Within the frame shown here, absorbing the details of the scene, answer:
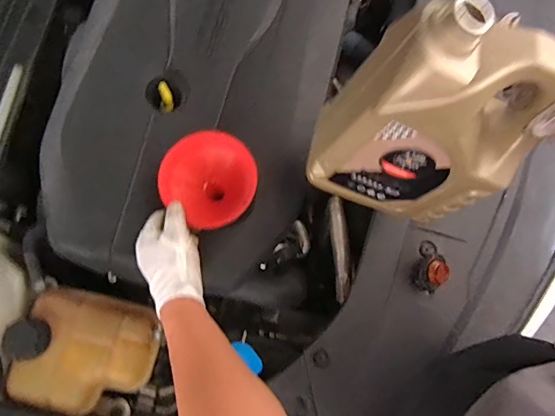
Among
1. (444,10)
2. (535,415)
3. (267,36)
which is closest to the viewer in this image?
(535,415)

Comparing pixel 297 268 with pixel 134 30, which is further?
pixel 297 268

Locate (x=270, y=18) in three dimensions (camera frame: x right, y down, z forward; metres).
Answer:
(-0.012, -0.313, 0.720)

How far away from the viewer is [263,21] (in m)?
0.72

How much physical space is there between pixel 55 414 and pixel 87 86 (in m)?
0.46

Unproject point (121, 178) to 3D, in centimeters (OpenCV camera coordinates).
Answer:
(-22.1, -4.2, 61.3)

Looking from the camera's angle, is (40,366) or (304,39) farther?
(304,39)

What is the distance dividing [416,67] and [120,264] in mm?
447

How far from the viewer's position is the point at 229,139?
1.895ft

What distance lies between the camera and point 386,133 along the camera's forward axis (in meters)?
0.44

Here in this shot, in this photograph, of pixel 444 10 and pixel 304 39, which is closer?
pixel 444 10

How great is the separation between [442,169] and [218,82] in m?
0.38

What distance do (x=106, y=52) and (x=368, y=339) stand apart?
0.57m

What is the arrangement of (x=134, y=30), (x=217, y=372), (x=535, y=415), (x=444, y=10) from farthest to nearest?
(x=134, y=30) → (x=217, y=372) → (x=444, y=10) → (x=535, y=415)

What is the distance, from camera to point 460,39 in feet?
1.20

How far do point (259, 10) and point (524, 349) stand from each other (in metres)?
0.62

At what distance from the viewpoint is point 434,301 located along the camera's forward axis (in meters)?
0.68

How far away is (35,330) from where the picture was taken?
57.8 centimetres

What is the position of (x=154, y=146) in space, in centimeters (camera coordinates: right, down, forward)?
(-18.4, -9.1, 64.4)

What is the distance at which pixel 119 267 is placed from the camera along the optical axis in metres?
0.60

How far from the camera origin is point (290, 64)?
0.73 metres

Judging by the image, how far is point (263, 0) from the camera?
716 mm

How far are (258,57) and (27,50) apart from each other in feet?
1.16
